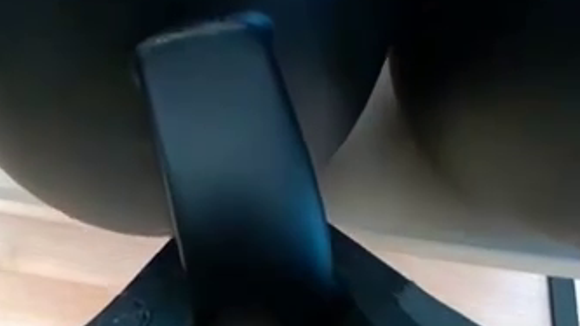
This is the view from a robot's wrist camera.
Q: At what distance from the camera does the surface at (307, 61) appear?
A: Looks like 93 millimetres.
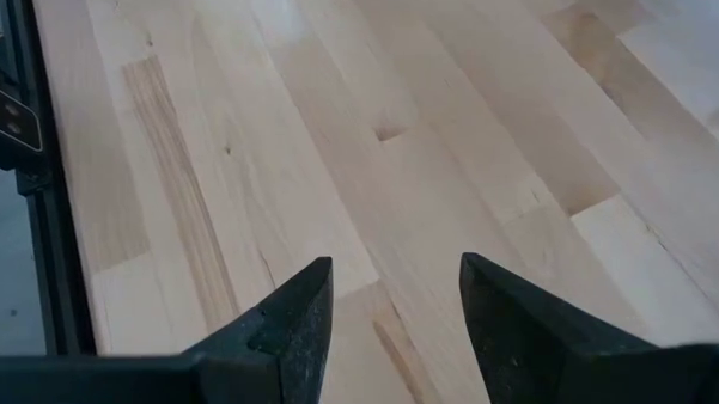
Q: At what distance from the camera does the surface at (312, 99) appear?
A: Looks like 324 millimetres.
